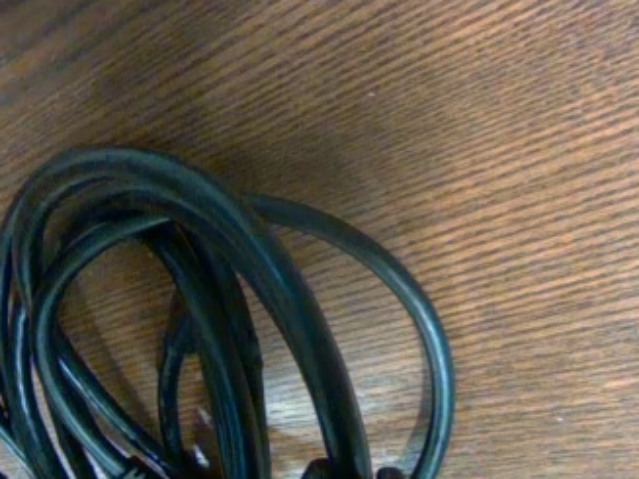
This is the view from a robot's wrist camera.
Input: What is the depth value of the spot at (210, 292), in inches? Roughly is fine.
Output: Close to 6 inches.
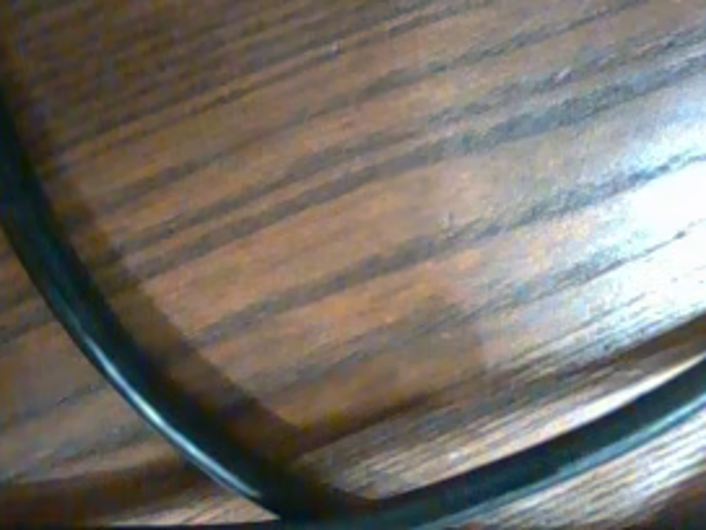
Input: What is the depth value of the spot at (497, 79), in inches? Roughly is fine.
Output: Close to 4 inches.
